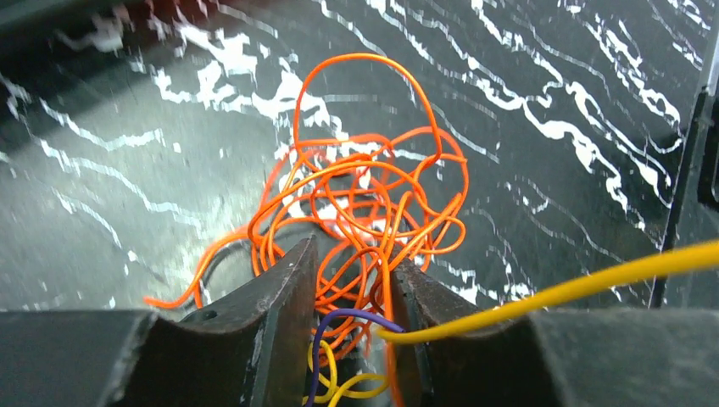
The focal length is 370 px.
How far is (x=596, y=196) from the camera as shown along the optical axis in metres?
0.235

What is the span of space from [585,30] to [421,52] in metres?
0.167

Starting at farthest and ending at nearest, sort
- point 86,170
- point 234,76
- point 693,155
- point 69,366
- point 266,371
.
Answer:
point 693,155, point 234,76, point 86,170, point 266,371, point 69,366

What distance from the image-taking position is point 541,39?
0.870ft

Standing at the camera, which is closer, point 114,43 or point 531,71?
point 114,43

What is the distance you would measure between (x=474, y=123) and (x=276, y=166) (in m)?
0.122

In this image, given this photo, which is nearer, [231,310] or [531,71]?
[231,310]

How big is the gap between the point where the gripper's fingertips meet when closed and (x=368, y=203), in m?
0.035

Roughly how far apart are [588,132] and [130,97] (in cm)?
27.6

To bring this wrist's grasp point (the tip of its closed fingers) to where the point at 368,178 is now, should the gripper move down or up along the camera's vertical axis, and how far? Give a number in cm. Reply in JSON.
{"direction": "up", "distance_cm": 3.2}

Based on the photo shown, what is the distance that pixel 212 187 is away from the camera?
0.154m

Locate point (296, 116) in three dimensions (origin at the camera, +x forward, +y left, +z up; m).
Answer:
(0.178, 0.027, 0.044)

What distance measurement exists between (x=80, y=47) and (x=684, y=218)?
377 millimetres

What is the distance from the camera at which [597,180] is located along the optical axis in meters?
0.240

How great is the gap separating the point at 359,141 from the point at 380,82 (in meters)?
0.040

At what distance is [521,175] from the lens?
0.217m

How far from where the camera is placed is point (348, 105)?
19.0 cm

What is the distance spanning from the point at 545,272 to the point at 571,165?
0.079 m

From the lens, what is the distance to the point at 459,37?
0.772ft

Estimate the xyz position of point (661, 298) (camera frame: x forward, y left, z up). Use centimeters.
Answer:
(22.7, -19.4, -5.7)

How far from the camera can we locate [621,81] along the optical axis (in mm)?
284

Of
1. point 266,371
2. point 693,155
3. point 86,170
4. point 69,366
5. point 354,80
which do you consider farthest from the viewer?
point 693,155

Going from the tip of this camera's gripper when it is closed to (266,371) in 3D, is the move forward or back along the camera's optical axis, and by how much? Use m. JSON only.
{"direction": "back", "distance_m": 0.084}

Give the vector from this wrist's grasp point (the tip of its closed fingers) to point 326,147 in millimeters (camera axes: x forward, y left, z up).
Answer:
(29, 11, 47)

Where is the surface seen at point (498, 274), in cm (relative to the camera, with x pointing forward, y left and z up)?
(19.0, -7.6, -3.5)

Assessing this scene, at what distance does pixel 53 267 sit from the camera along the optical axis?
12.7 cm

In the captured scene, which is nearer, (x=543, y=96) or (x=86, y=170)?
(x=86, y=170)
